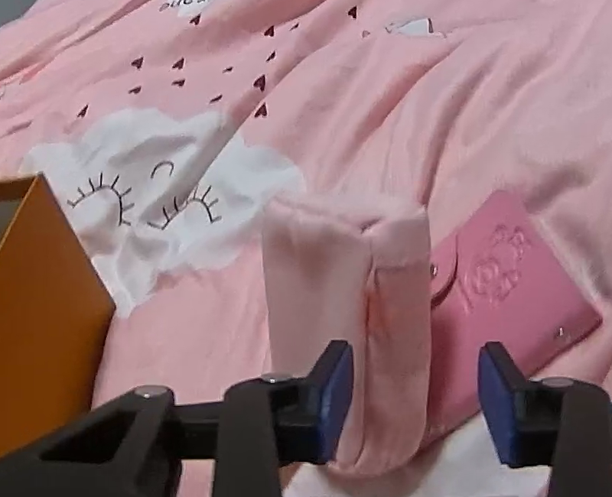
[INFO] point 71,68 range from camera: 587 millimeters
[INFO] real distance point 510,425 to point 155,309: 289 millimeters
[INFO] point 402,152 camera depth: 322 millimeters
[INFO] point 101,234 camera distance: 410 millimeters
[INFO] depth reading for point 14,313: 269 millimeters
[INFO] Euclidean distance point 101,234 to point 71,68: 283 millimeters
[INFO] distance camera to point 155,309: 351 millimeters
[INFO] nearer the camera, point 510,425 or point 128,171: Point 510,425
